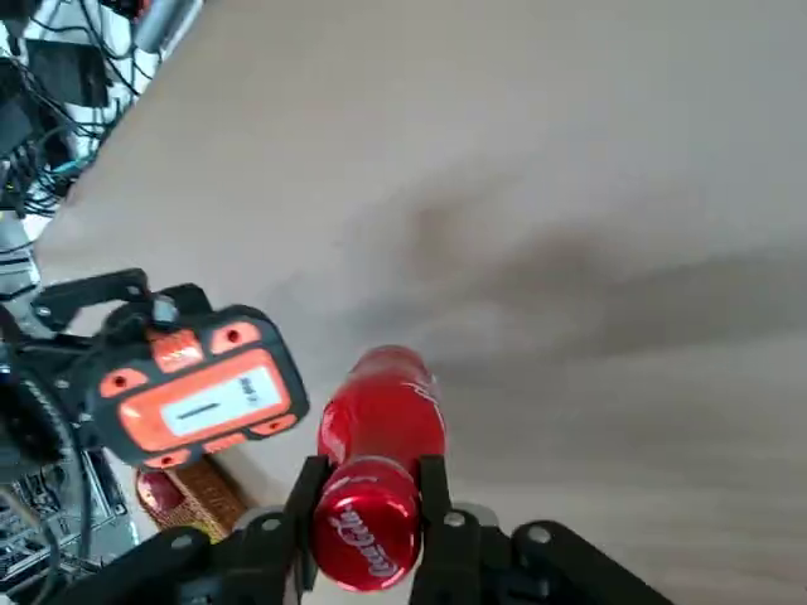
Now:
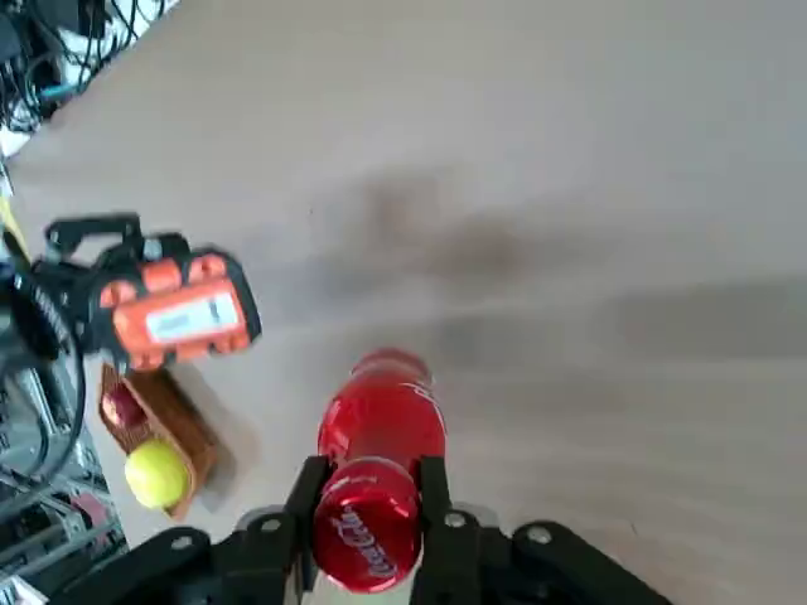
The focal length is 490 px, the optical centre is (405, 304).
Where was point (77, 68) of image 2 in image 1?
[86, 140]
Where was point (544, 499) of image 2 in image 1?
[674, 568]
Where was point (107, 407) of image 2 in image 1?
[143, 490]
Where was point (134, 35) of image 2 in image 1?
[136, 94]
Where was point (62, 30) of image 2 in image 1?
[67, 104]
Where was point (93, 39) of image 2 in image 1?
[98, 109]
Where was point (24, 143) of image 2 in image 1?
[45, 225]
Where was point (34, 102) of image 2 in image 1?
[49, 182]
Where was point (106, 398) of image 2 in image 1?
[141, 482]
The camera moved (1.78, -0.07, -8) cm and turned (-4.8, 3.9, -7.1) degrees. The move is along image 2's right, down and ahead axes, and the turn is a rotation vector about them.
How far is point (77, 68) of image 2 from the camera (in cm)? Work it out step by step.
Match in image 1: (86, 140)
Lens distortion: small
Corrected for the turn = (86, 140) rotated by (4.8, -3.9, 7.1) degrees = (51, 39)
Shift in y = 39 - 68 = -29 px
Pixels from centre = 39 - 304 = -265 px
Depth = (focal length * move down - pixels from centre * move ahead) / shift = (490 * (-0.07) - (-265) * (-8)) / (-29) = (-34.3 - 2120) / (-29) = -2154.3 / (-29) = 74.3 cm
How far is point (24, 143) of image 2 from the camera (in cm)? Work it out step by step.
Match in image 1: (45, 225)
Lens distortion: small
Corrected for the turn = (45, 225) rotated by (4.8, -3.9, 7.1) degrees = (-1, 127)
Shift in x = -1 - 24 = -25 px
Pixels from centre = -1 - 405 = -406 px
Depth = (focal length * move right - pixels from centre * move ahead) / shift = (490 * 1.78 - (-406) * (-8)) / (-25) = (872.2 - 3248) / (-25) = -2375.8 / (-25) = 95.0 cm
